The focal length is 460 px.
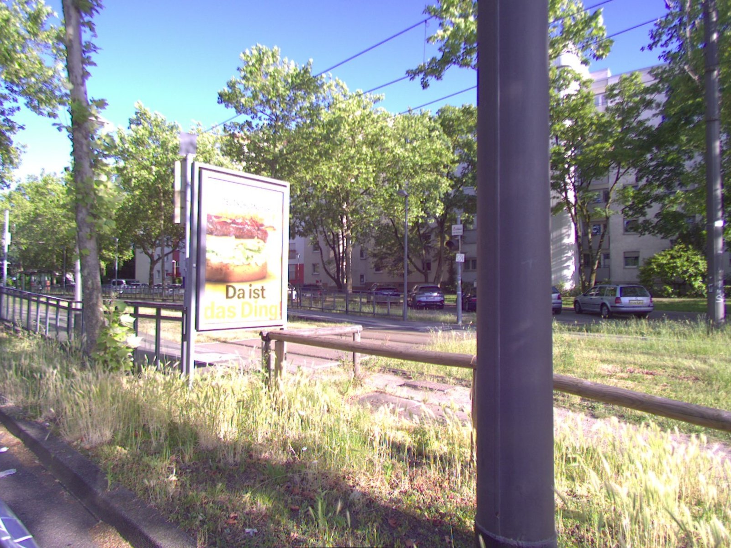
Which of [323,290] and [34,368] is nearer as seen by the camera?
[34,368]

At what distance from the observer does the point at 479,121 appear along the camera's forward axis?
6.96 feet

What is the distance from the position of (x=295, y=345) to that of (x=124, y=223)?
3807 cm

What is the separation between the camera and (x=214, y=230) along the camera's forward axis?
17.7 ft

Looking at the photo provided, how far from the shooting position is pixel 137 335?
5.48 meters

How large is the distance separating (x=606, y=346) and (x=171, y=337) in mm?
9779

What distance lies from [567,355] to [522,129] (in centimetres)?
694

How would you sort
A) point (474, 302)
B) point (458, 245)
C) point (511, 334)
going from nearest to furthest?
point (511, 334)
point (474, 302)
point (458, 245)

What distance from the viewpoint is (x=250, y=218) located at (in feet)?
19.0

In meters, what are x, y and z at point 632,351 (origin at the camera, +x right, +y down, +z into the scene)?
(5.30, 1.50, 9.30)

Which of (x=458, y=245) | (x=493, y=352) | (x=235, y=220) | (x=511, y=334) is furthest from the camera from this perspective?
(x=458, y=245)

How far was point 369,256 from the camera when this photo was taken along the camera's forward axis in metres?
49.7

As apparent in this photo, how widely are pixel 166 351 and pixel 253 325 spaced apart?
12.9 feet

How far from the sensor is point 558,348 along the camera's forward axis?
31.8 feet

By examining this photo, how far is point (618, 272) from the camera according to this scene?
129ft

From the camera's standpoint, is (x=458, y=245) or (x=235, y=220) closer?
(x=235, y=220)

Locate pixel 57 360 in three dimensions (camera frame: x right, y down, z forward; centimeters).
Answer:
(-520, 143, 748)

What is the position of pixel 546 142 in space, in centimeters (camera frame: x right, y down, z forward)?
(77, -55, 199)

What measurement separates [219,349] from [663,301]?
29.6 m

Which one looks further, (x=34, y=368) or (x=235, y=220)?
(x=34, y=368)

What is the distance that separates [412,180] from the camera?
29.4 m

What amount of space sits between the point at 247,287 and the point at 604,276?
1595 inches

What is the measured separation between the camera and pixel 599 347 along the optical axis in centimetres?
981
